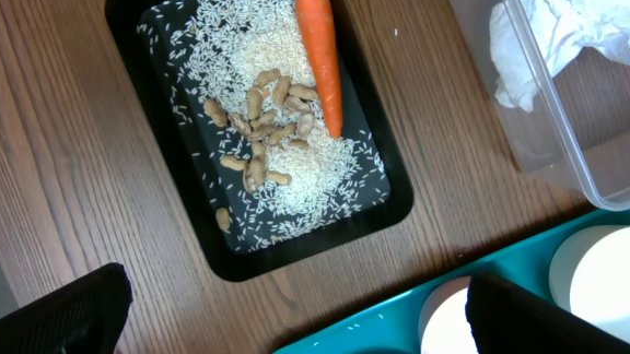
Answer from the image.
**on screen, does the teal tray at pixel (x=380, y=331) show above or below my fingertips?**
Below.

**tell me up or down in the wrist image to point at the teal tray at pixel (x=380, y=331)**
Down.

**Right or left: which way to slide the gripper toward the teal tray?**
Right.

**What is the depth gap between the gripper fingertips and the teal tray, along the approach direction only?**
167 millimeters.

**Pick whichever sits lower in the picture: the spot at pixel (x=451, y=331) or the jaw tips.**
The spot at pixel (x=451, y=331).

